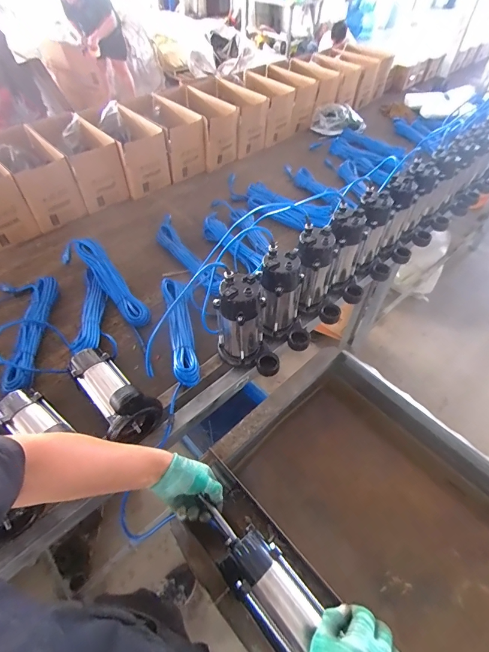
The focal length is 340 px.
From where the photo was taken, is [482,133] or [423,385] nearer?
[482,133]

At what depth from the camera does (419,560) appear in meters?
0.78

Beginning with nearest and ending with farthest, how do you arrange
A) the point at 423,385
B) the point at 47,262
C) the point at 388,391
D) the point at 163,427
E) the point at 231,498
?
the point at 231,498, the point at 163,427, the point at 388,391, the point at 47,262, the point at 423,385

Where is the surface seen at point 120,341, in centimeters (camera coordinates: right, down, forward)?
(-33.0, 4.1, 89.8)

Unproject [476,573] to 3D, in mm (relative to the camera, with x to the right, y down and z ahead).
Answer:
(513, 548, 745)

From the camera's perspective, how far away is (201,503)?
58.0cm

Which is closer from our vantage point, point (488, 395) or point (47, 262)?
point (47, 262)

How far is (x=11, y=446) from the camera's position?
0.40 meters

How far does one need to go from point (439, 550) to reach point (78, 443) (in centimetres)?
83.1

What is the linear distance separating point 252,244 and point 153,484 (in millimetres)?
769

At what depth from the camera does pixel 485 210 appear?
2183 mm

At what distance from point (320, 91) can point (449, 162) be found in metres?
0.84

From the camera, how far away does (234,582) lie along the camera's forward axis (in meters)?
0.52

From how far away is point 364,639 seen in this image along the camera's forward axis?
40.5cm

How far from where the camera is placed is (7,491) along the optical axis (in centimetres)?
35.5

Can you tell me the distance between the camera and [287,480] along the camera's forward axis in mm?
951

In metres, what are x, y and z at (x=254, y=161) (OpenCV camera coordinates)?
(0.047, -0.731, 1.495)

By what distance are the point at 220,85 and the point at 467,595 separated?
178.7 centimetres

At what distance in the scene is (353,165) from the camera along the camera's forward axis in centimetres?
146.5

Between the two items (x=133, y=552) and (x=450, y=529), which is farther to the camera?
(x=133, y=552)

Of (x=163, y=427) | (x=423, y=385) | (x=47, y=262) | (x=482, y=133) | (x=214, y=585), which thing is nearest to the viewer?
(x=214, y=585)

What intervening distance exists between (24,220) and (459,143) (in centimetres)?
145.9

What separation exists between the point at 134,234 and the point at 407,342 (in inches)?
61.76
